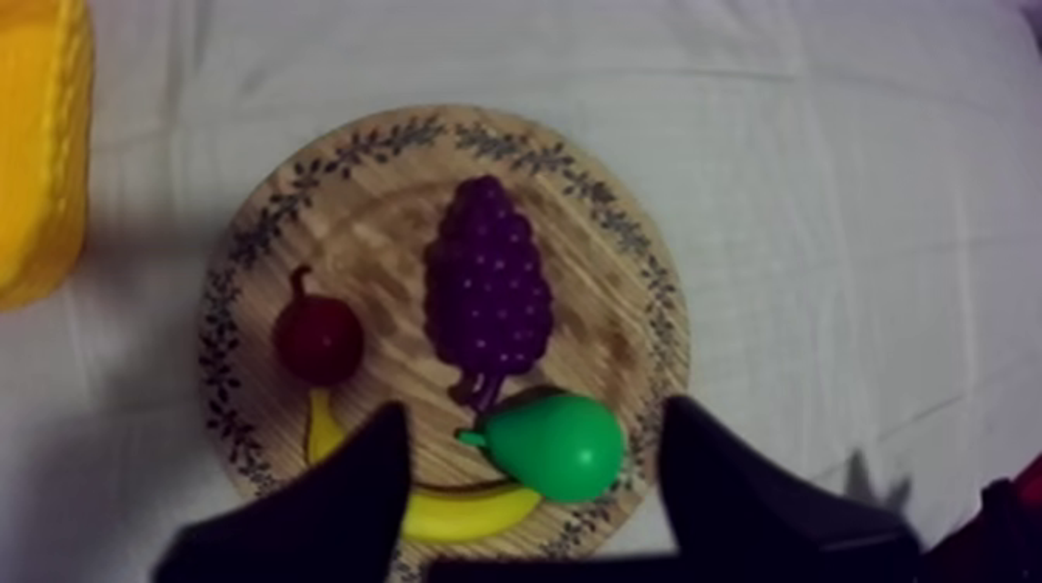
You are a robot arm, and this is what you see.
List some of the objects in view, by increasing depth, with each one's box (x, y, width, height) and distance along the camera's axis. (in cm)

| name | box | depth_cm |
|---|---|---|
| yellow plastic basket | [0, 0, 93, 310] | 29.6 |
| red toy cherry | [273, 265, 91, 121] | 31.4 |
| yellow toy banana | [307, 389, 234, 154] | 33.1 |
| purple toy grapes | [425, 175, 129, 237] | 33.4 |
| green toy pear | [457, 392, 166, 110] | 33.7 |
| round wooden plate | [198, 105, 490, 476] | 36.2 |

